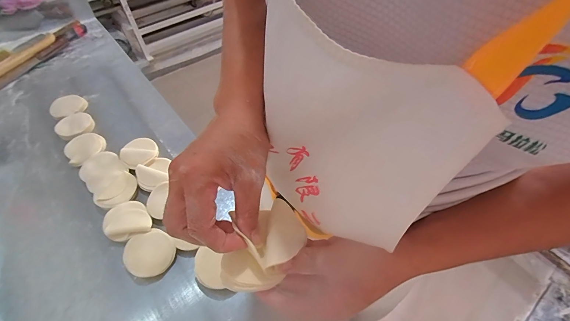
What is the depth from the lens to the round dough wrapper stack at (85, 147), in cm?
72.4
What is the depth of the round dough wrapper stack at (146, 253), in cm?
55.9
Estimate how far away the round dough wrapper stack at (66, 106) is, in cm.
82.2
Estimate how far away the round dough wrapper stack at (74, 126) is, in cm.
77.2
